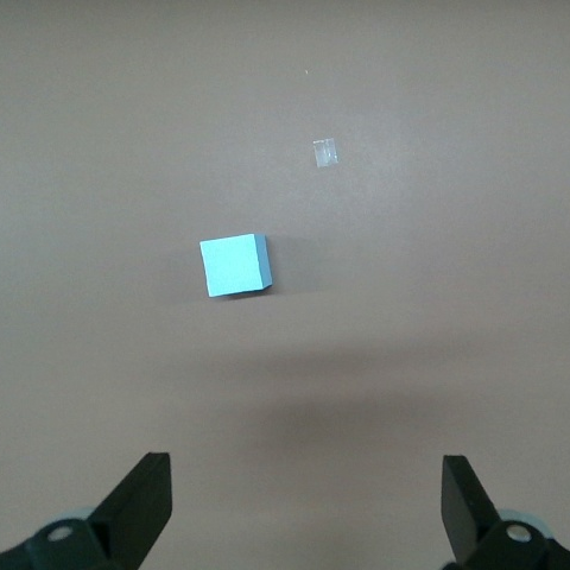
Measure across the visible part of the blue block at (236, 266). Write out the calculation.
Physical size ≈ 6.3 cm
Endpoints: (232, 236), (240, 293)
Size in pixels = √((240 - 232)² + (293 - 236)²) = 58 px
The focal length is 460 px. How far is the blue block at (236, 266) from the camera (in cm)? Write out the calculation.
Depth = focal length · physical size / size in pixels = 460 · 6.3 / 58 = 50.0 cm
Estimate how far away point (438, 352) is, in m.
0.556
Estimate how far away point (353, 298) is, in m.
0.552
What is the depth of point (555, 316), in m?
0.550
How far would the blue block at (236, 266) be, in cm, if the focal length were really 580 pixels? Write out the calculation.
Depth = focal length · physical size / size in pixels = 580 · 6.3 / 58 = 63.0 cm
